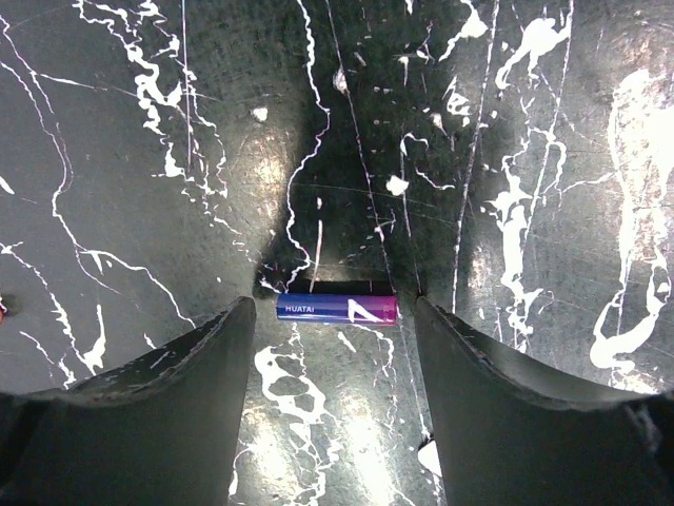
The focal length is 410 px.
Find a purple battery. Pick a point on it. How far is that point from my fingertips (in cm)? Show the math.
Where the fingertips would meet: pixel (336, 311), depth ≈ 14.9 cm
Purple battery: pixel (369, 310), depth ≈ 14.5 cm
Forward = object depth - fingertip depth = 14.5 - 14.9 = -0.4 cm
Right of the fingertips ≈ 1.2 cm
Down from the fingertips ≈ -0.1 cm
Straight-line distance = sqrt(forward^2 + right^2 + down^2) = sqrt((-0.4)^2 + 1.2^2 + (-0.1)^2) = 1.3 cm
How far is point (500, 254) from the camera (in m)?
0.140
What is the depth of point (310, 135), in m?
0.131
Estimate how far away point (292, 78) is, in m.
0.124
